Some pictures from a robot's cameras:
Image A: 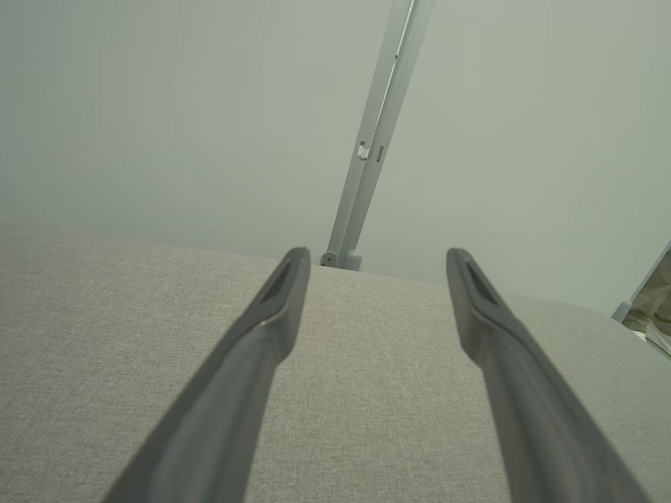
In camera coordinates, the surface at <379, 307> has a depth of 0.413 m.
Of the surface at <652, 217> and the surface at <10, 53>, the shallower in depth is the surface at <10, 53>.
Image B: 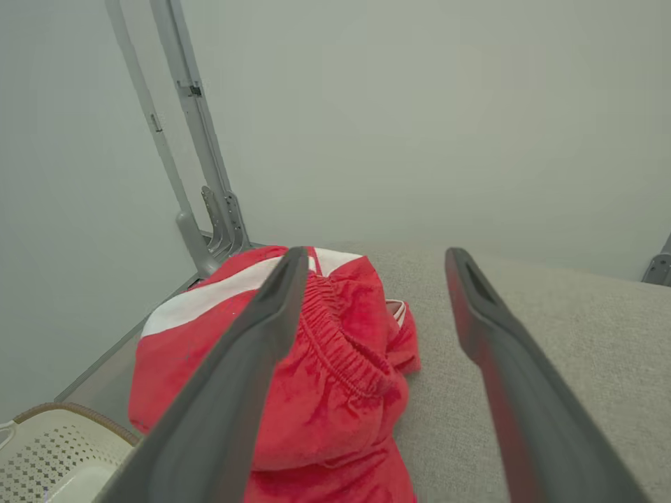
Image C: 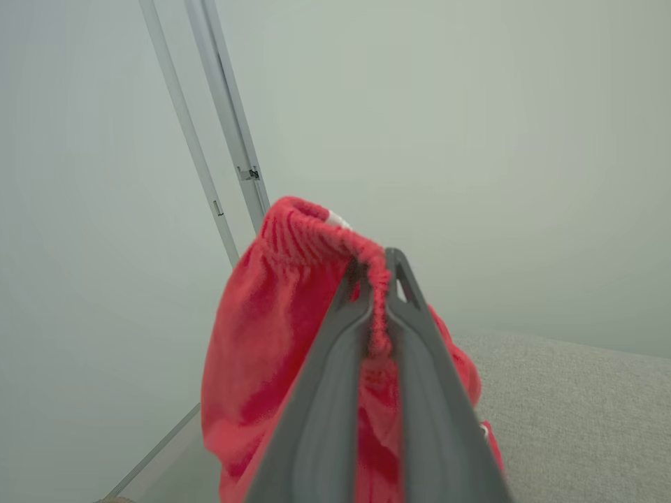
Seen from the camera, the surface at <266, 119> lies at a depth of 0.717 m.
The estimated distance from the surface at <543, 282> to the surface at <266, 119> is 0.630 m.
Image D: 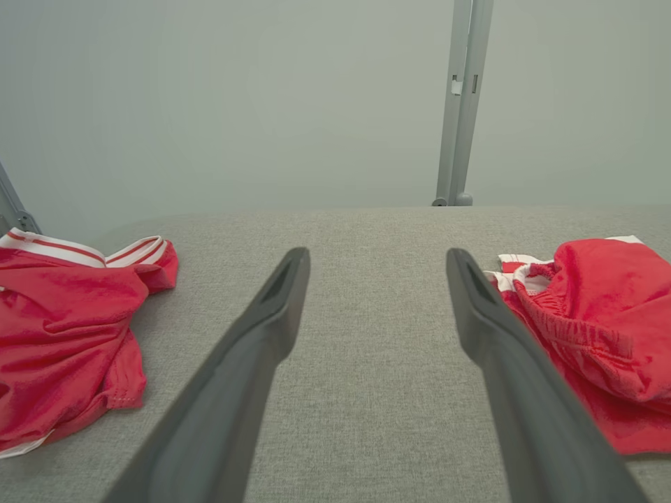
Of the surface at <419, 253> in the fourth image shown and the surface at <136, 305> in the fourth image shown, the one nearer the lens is the surface at <136, 305> in the fourth image shown.
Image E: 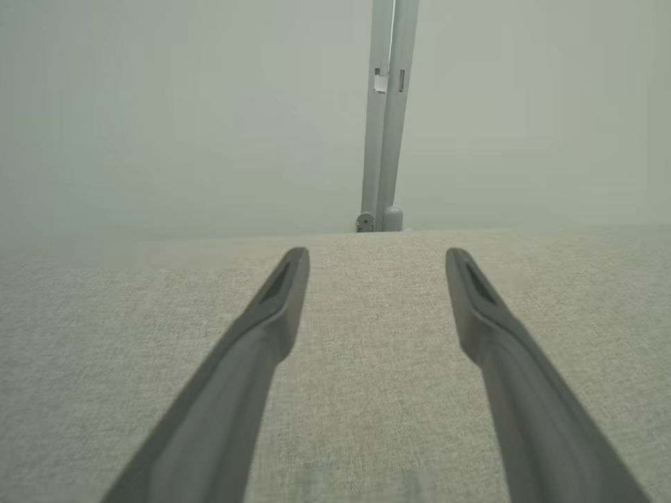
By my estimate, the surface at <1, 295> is 0.273 m from the camera.
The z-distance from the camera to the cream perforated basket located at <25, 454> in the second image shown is 0.518 m.
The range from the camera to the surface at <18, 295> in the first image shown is 0.303 m.
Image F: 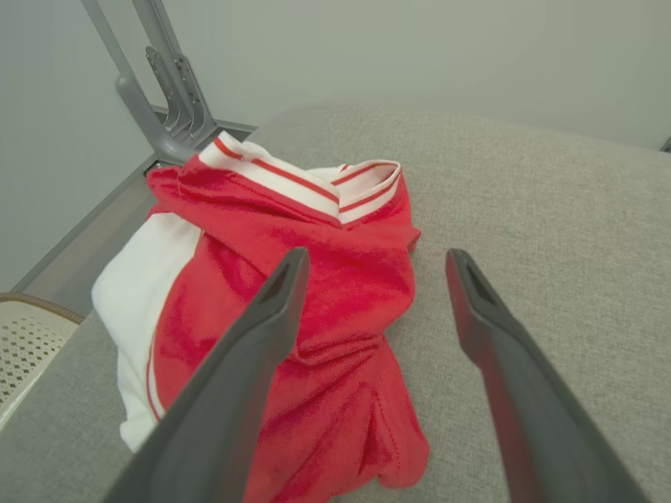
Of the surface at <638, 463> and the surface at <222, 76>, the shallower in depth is the surface at <638, 463>.
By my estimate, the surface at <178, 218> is 0.202 m from the camera.
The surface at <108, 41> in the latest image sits 0.615 m from the camera.
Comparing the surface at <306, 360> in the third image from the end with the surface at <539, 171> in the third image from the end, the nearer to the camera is the surface at <306, 360> in the third image from the end.
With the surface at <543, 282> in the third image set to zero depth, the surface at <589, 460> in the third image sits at -0.356 m.
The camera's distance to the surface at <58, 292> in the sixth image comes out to 0.677 m.
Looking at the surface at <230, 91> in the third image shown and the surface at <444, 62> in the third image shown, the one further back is the surface at <230, 91> in the third image shown.
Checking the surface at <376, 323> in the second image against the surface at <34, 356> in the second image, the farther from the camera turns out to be the surface at <34, 356> in the second image.
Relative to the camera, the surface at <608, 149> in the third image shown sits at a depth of 0.455 m.
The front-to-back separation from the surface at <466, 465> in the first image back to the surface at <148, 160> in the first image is 0.409 m.
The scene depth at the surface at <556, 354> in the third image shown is 0.341 m.
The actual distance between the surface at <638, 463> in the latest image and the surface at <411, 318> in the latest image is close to 0.127 m.
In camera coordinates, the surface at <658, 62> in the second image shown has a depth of 0.423 m.
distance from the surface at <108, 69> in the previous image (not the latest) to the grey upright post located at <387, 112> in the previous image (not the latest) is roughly 0.428 m
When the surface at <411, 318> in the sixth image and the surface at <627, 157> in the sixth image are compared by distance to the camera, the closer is the surface at <411, 318> in the sixth image.
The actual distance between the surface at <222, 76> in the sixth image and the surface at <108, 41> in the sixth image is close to 0.210 m.
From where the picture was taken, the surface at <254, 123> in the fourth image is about 0.703 m away.
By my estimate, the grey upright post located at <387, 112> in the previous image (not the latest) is 0.591 m from the camera.
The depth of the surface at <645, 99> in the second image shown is 0.451 m.
